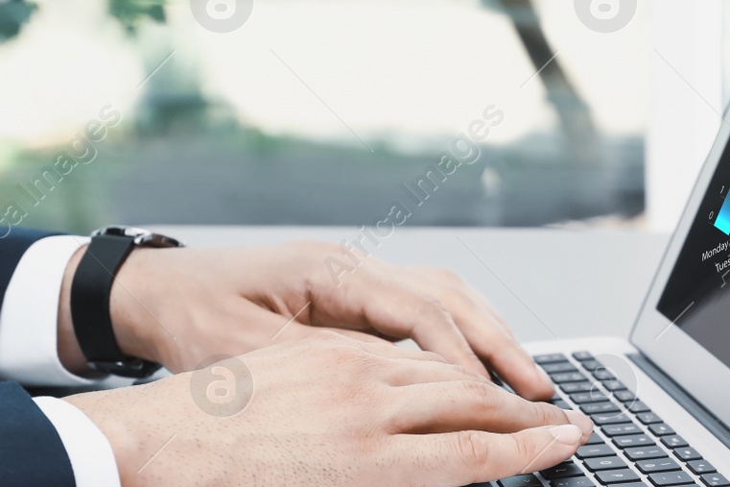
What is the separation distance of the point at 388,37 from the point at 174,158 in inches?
25.8

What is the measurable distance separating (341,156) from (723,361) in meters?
2.56

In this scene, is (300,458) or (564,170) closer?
(300,458)

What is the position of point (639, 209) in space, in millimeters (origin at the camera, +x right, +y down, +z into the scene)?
(723, -88, 3353)

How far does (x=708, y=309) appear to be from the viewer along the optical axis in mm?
939

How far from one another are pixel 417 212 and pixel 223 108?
23.2 inches

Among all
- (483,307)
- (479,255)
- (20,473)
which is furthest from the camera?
(479,255)

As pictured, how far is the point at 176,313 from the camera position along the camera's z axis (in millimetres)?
1009

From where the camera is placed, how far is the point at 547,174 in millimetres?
3384

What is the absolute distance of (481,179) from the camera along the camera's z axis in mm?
3408

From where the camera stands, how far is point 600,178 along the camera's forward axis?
3.36 metres

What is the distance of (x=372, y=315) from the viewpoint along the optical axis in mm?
978

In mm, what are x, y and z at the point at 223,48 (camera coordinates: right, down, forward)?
(-366, -507, 3338)

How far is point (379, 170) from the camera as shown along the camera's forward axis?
3.40 metres

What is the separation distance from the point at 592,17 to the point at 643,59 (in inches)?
6.7

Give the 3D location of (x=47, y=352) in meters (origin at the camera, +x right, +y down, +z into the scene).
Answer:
(-0.25, 0.08, 1.01)

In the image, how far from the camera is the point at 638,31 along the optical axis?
3173 millimetres

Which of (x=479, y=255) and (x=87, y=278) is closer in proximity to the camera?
(x=87, y=278)

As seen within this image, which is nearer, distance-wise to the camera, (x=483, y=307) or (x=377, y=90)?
(x=483, y=307)

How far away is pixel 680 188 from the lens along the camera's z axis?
10.2 feet

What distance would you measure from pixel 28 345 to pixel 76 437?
33 cm

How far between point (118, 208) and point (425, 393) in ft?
9.28

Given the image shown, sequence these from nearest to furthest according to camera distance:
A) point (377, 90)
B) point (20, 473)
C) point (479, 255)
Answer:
point (20, 473) → point (479, 255) → point (377, 90)
